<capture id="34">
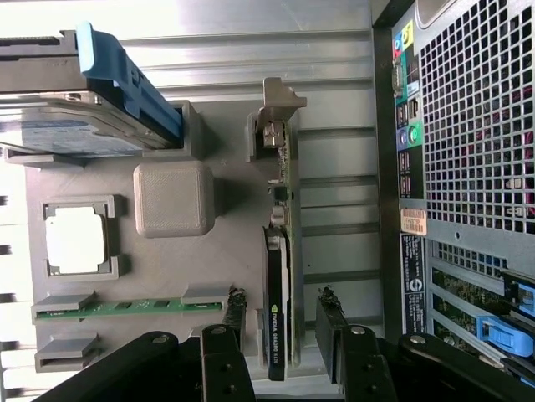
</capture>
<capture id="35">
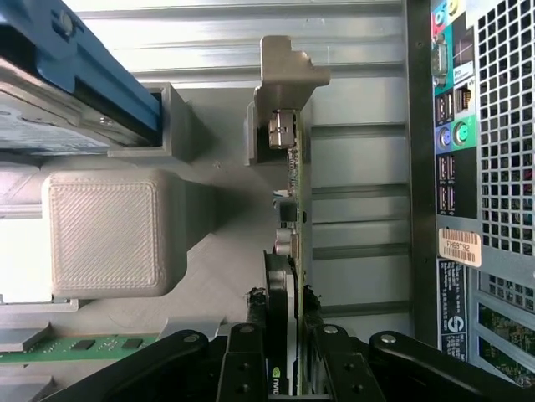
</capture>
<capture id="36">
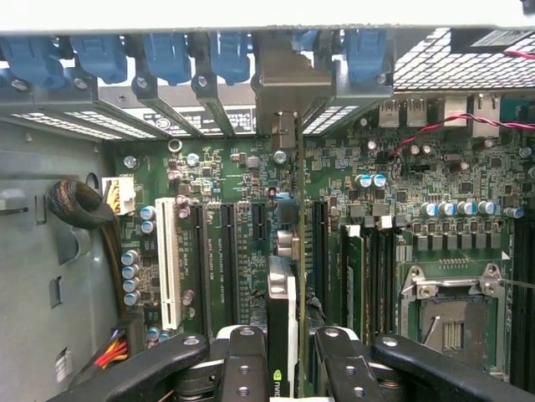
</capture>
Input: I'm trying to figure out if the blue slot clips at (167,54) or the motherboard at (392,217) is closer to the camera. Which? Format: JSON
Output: {"value": "blue slot clips"}
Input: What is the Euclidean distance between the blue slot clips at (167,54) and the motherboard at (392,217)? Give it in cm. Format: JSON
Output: {"value_cm": 16.7}
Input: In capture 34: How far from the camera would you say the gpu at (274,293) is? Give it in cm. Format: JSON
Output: {"value_cm": 19.2}
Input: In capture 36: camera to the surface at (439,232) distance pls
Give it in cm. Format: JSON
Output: {"value_cm": 22.8}
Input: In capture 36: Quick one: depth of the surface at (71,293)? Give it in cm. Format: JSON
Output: {"value_cm": 17.8}
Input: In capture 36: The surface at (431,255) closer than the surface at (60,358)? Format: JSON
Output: {"value": false}
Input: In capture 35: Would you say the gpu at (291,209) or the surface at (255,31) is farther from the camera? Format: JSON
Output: {"value": "surface at (255,31)"}
